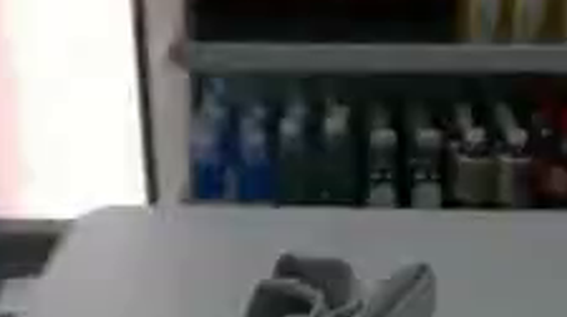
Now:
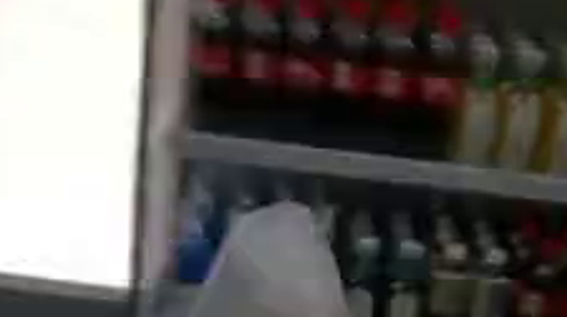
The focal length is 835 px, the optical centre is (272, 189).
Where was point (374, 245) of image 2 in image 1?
[390, 138]
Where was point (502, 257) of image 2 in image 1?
[523, 137]
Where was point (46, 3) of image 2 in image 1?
out of view
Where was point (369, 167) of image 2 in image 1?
[376, 57]
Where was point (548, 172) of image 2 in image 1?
[563, 41]
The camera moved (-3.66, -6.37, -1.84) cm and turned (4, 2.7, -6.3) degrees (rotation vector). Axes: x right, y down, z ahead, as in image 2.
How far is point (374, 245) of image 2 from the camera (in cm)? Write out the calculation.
Same point in image 1: (390, 138)
Lens distortion: small
With the camera's turn undone = (390, 138) rotated by (-4, -2.7, 6.3) degrees = (352, 207)
Parallax in y = 207 − 245 = -38 px
Pixels from centre = 207 − 189 = 18 px
Depth = (focal length × move down − pixels from centre × move ahead) / parallax = (835 × (-6.37) − 18 × (-1.84)) / (-38) = (-5318.95 − (-33.12)) / (-38) = -5285.83 / (-38) = 139.1 cm
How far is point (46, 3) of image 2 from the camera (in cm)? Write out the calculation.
Same point in image 1: out of view, so can't triangulate
Depth ≈ 196.7 cm
